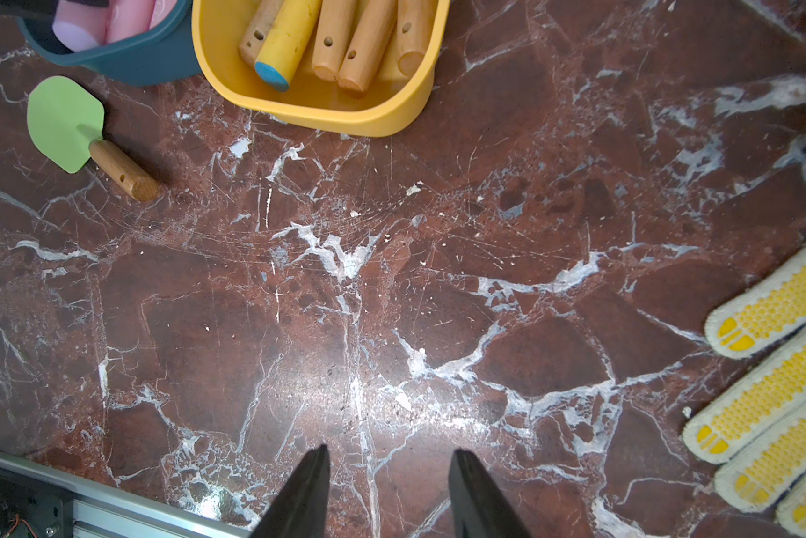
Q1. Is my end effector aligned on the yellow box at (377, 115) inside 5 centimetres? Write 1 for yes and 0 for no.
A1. 0

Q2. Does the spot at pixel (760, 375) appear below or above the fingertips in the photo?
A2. above

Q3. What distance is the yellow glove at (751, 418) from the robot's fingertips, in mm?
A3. 266 millimetres

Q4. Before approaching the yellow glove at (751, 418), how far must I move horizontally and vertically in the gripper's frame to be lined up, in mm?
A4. right: 238 millimetres, down: 79 millimetres

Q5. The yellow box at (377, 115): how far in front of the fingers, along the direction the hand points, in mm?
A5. 143 millimetres

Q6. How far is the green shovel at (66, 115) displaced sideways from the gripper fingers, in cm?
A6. left: 32.1 centimetres

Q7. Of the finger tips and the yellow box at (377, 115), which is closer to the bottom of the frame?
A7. the finger tips

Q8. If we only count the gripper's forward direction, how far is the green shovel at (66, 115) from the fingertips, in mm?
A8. 282 millimetres

